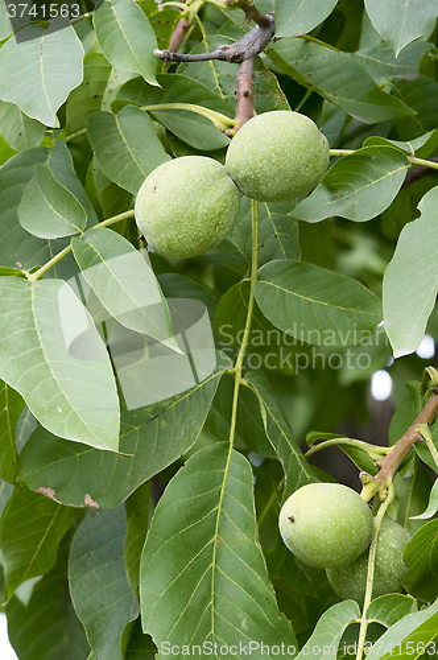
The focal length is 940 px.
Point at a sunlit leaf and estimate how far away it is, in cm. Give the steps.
Position in the image: (337, 79)
Opposite edges: (275, 44), (413, 114)
Apparent span = √((413 - 275)² + (114 - 44)²) = 155 px
Real span ≈ 8.6 cm
Depth = focal length × real span / apparent span = 940 × 8.6 / 155 = 52.2 cm
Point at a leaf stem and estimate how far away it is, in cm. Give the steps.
Position in the image: (248, 324)
Opposite edges: (230, 442), (256, 202)
Apparent span = √((256 - 230)² + (442 - 202)²) = 241 px
Real span ≈ 12.3 cm
Depth = focal length × real span / apparent span = 940 × 12.3 / 241 = 48.0 cm
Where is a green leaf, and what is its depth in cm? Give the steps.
Position in the image: (136, 441)
Opposite edges: (31, 486), (228, 367)
Apparent span = √((228 - 31)² + (486 - 367)²) = 230 px
Real span ≈ 11.2 cm
Depth = focal length × real span / apparent span = 940 × 11.2 / 230 = 45.8 cm
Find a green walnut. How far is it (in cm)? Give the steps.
Position in the image: (186, 206)
Opposite edges: (147, 239), (227, 174)
Apparent span = √((227 - 147)² + (239 - 174)²) = 103 px
Real span ≈ 4.5 cm
Depth = focal length × real span / apparent span = 940 × 4.5 / 103 = 41.1 cm
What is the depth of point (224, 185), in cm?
41.6
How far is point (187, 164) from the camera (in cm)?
41.3
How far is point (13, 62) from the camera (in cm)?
44.0
